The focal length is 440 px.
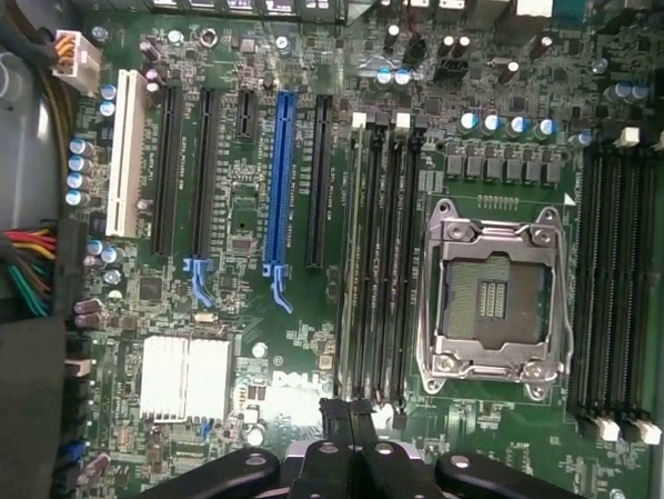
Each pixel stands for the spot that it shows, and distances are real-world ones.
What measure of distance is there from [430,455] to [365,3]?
9.55 inches

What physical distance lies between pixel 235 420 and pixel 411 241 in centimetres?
13.4

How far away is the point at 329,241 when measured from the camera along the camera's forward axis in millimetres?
234

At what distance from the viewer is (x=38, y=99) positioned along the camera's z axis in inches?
8.53

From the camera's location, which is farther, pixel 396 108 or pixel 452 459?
pixel 396 108

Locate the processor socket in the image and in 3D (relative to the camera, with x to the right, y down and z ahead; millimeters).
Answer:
[494,298], at (86, 26, 231)

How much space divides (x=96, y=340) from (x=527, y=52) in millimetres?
281

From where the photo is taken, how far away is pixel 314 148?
0.232 metres

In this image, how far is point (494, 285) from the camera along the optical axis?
0.231 meters

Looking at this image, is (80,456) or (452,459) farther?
(80,456)

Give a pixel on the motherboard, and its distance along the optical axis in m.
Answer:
(238, 281), 0.234 m

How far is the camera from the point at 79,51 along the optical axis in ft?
0.703

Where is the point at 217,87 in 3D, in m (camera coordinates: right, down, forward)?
(-0.062, -0.088, 0.236)

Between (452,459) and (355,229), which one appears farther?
(355,229)

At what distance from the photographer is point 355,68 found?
0.774 ft

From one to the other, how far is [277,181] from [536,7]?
0.492ft

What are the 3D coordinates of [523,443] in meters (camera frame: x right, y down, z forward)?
(0.102, 0.104, 0.232)

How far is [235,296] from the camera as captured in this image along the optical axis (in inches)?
9.19

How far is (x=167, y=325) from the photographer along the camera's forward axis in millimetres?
234
